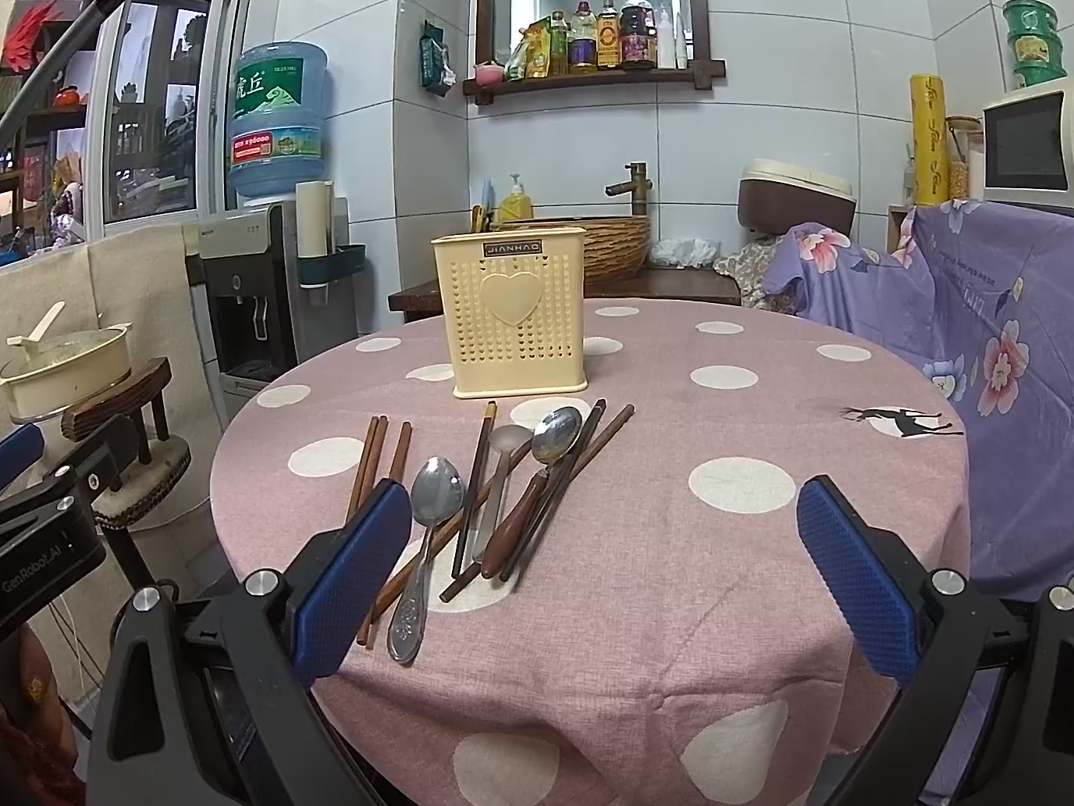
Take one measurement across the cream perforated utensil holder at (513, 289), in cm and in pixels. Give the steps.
Real span ≈ 13.0 cm
Edges: (444, 319), (582, 308)
Apparent span = √((582 − 444)² + (319 − 308)²) = 138 px
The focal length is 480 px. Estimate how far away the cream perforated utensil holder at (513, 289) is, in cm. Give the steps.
Depth = focal length × real span ÷ apparent span = 480 × 13.0 ÷ 138 = 45.2 cm
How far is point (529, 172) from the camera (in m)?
1.371
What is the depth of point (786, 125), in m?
1.195
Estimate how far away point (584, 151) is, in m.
1.326
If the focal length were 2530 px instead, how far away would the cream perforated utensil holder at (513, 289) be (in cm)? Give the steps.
Depth = focal length × real span ÷ apparent span = 2530 × 13.0 ÷ 138 = 238.3 cm
